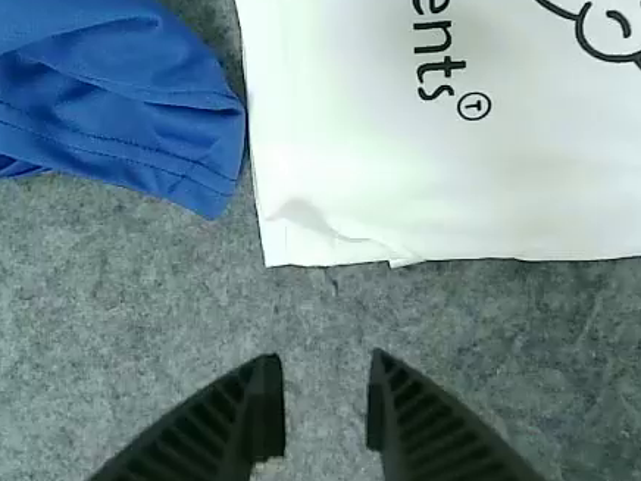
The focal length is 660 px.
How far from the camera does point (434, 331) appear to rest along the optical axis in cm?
25.9

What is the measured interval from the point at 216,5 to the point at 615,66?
0.500 feet

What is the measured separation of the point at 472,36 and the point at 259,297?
130 millimetres

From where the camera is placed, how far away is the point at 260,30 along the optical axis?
26.1cm

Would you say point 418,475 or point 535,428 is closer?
point 418,475

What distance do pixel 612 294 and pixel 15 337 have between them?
24.1 cm

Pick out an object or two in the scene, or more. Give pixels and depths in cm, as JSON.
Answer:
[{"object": "crumpled blue shirt", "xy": [49, 56], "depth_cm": 23.8}, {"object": "grey table cover", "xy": [78, 291], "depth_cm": 27.4}, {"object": "printed white shirt", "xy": [518, 86], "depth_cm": 25.2}]

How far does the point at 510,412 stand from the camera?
25.8 centimetres

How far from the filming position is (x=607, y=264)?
0.826 ft

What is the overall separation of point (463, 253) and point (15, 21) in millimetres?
176

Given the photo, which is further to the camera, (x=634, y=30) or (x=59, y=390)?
(x=59, y=390)

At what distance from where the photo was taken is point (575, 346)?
0.834ft

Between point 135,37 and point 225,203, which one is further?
point 225,203

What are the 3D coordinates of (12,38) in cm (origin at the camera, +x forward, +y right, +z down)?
(22.1, -10.1, -6.6)

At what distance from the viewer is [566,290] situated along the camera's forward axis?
9.98 inches

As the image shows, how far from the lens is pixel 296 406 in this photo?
10.49 inches

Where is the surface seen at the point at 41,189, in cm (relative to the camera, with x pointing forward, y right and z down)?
(27.3, -11.3, -2.1)

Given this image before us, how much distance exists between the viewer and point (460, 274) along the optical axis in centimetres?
25.7
